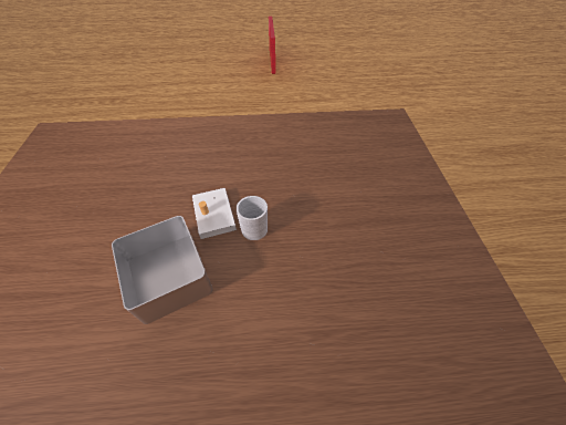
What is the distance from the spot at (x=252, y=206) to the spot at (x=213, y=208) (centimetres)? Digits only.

9

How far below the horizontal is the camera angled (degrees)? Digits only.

52

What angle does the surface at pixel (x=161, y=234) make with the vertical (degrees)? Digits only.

0

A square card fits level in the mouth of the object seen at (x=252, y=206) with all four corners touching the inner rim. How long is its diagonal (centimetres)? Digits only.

5

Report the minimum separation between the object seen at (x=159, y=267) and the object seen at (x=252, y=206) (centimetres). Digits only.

9

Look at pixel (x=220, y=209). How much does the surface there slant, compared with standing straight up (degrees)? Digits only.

90

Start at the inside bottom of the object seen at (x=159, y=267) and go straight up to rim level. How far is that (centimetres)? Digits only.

7

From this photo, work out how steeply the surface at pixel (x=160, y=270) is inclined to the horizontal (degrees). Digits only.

0

